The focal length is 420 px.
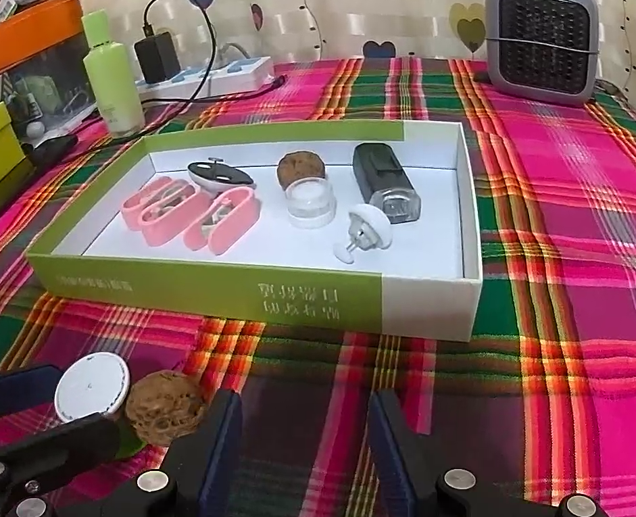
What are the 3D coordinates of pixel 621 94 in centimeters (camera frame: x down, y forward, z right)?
(-22.2, 40.2, 39.1)

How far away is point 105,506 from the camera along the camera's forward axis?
0.062 m

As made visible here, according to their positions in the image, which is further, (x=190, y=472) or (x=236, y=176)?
(x=236, y=176)

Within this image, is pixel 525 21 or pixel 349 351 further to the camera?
pixel 525 21

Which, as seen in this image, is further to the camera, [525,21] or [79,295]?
[525,21]

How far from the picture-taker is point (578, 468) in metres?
0.112

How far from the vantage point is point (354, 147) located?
27.2 cm

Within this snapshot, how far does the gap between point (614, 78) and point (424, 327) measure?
0.607m

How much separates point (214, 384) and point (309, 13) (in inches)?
21.29

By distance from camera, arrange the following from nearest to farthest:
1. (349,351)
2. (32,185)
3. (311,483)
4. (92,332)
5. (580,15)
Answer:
(311,483) → (349,351) → (92,332) → (580,15) → (32,185)

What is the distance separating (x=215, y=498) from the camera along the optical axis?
75 millimetres

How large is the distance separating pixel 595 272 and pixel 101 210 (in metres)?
0.308

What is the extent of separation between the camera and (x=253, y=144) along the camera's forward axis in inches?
11.28

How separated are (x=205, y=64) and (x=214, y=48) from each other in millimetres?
54

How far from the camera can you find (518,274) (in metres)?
0.188

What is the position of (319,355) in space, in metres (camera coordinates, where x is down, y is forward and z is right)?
(0.040, 0.168, 0.001)

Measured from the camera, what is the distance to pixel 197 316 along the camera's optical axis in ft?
0.638

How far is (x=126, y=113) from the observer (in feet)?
1.348

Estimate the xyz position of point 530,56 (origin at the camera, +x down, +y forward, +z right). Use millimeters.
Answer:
(-202, 336, 208)

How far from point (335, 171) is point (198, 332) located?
5.79 inches

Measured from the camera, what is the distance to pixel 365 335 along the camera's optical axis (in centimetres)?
17.2

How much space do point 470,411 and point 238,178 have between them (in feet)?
0.648

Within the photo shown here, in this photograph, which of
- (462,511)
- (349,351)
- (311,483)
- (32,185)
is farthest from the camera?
(32,185)
